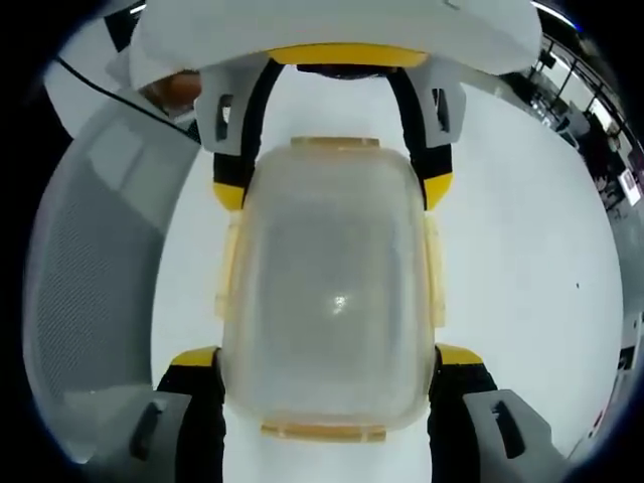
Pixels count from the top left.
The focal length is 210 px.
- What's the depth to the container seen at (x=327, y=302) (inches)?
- roughly 5.0 in
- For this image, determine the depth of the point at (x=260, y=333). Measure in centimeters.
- roughly 11.9 cm
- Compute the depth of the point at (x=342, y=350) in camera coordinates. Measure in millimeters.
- roughly 114 mm
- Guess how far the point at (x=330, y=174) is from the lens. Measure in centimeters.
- roughly 15.3 cm
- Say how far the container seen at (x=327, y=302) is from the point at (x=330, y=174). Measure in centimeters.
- roughly 9.2 cm
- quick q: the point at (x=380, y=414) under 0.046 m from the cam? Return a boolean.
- false
